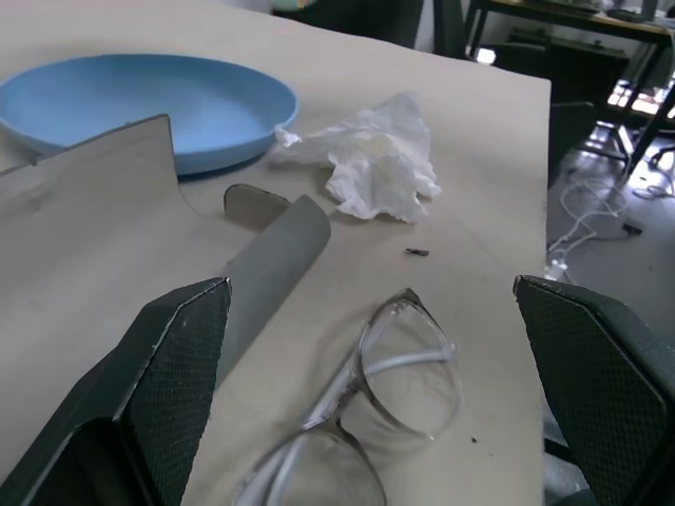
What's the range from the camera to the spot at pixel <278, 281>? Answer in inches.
6 in.
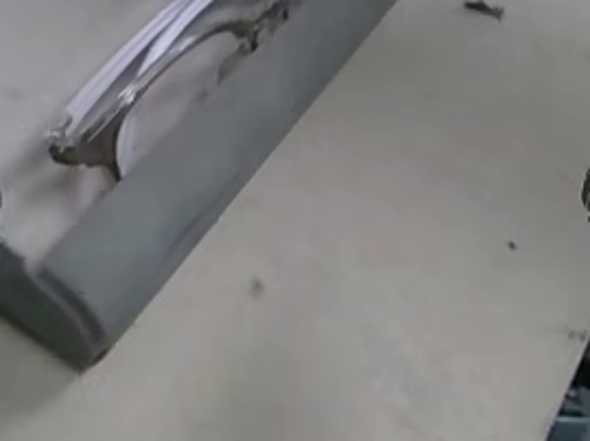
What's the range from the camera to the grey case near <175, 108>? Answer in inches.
8 in.
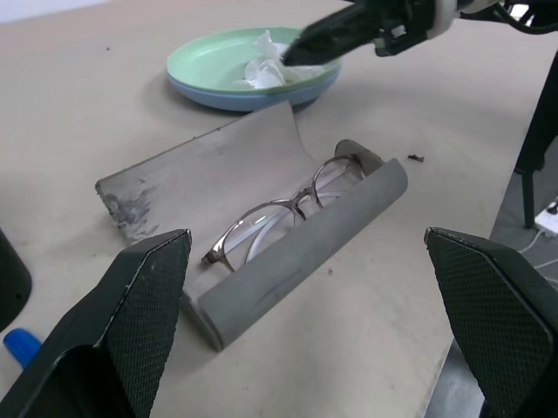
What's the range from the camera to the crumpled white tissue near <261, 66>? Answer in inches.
12 in.
